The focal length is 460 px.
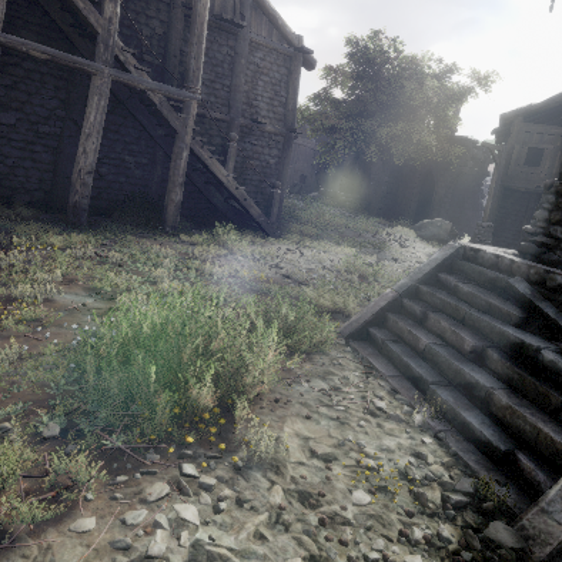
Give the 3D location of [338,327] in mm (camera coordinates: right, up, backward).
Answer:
(873, -643, -6892)

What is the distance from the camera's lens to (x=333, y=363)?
223 inches

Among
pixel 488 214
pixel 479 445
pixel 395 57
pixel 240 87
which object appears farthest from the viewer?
pixel 395 57

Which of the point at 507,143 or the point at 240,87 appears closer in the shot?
the point at 240,87

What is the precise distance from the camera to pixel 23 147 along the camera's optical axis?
38.6 feet

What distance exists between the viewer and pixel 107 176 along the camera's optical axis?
13.3 m

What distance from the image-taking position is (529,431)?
3957 millimetres

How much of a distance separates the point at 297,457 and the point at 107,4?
10774mm

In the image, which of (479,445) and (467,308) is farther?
(467,308)

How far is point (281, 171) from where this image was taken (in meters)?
16.8

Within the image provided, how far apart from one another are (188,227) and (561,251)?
33.8 feet

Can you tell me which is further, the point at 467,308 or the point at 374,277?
the point at 374,277

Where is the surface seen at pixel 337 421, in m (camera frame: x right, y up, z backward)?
(0.53, -1.26, -4.38)

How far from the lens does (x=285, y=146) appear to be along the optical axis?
16588 mm

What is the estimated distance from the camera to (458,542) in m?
3.15

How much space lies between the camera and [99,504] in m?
2.96

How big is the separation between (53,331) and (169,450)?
8.31ft

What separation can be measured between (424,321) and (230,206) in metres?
10.9

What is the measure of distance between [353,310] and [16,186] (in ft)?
31.6

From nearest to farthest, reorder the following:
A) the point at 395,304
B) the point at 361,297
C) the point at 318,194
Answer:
1. the point at 395,304
2. the point at 361,297
3. the point at 318,194

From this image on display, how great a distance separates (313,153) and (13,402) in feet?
154

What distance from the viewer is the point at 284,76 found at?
15.9 metres

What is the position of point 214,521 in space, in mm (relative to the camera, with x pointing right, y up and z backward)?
(-392, -1424, -2988)
